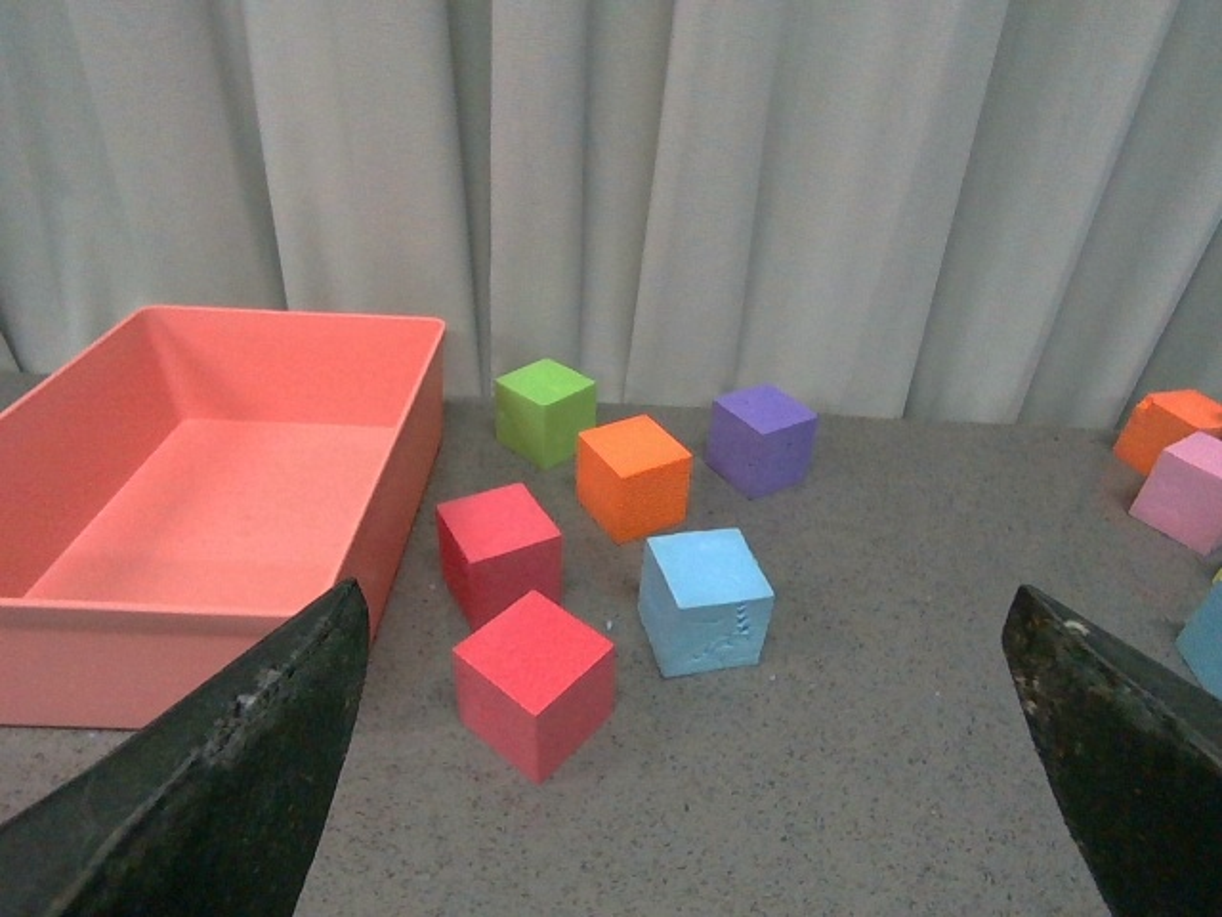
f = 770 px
### How wide should I open the fingers to get around the red cube in centimetres? Tell me briefly.
About 8.5 cm, judging by the image.

### How far apart are the red cube at (535, 681) and the marked blue block at (705, 604) in real space, point to point in centimetres? Tell me briefly.
About 10.6 cm apart.

### The marked blue block — depth in centimetres? Answer in a sentence.
The depth is 42.1 cm.

### Guess how far the red cube is from the lens. Report lengths in centimetres. Tell me briefly.
37.1 cm, roughly.

